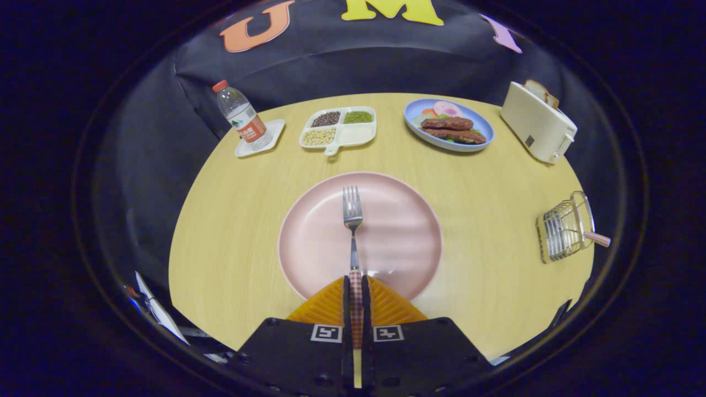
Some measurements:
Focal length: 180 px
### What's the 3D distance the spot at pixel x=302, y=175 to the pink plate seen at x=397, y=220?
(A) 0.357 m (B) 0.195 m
(B)

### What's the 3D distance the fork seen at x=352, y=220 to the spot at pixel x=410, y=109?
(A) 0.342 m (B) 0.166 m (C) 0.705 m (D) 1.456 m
(A)

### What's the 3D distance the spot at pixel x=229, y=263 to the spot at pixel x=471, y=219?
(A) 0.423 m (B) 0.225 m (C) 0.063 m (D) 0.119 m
(A)

